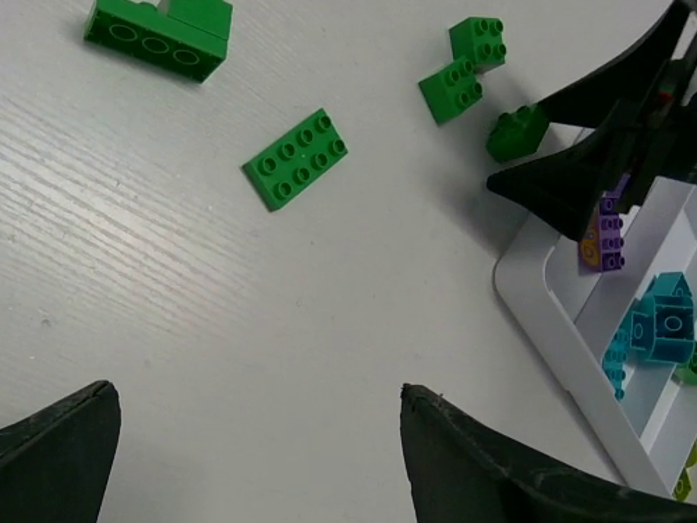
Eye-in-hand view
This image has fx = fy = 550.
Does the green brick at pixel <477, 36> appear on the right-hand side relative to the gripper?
yes
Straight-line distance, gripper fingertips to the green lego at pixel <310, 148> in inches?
roughly 8.5 in
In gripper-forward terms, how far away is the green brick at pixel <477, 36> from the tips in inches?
roughly 12.6 in
